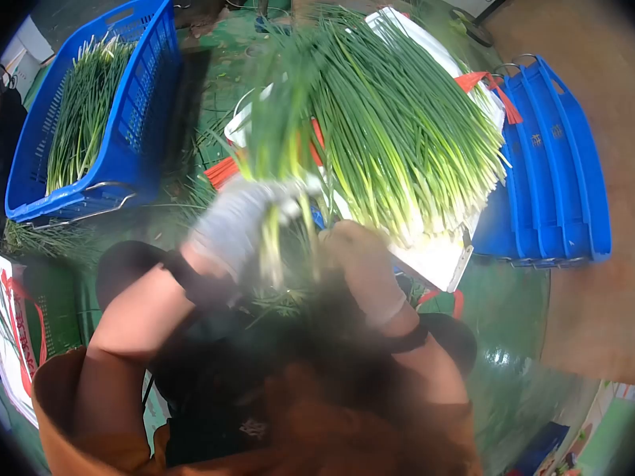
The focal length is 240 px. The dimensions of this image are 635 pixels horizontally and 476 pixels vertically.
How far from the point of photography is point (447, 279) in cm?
36.4

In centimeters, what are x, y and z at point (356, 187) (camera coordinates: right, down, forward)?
(5.8, -7.6, 35.6)

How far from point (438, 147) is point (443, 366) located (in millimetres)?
332

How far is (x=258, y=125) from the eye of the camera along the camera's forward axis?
24.9cm

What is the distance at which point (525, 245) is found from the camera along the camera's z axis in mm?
478

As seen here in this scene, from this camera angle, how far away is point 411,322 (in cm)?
24.7

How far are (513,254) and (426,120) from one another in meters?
0.498

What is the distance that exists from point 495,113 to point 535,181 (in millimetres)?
217

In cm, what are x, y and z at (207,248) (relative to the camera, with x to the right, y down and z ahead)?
(-9.6, 0.9, 19.8)

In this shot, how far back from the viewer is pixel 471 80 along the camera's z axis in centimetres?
45.2

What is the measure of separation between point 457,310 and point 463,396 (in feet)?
2.097

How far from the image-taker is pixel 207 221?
0.206 meters

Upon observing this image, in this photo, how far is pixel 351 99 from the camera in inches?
13.47

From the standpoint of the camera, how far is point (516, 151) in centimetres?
49.9

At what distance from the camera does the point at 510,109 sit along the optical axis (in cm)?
45.0

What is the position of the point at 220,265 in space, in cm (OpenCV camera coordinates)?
(-8.8, 2.5, 20.9)

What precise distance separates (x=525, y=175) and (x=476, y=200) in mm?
327
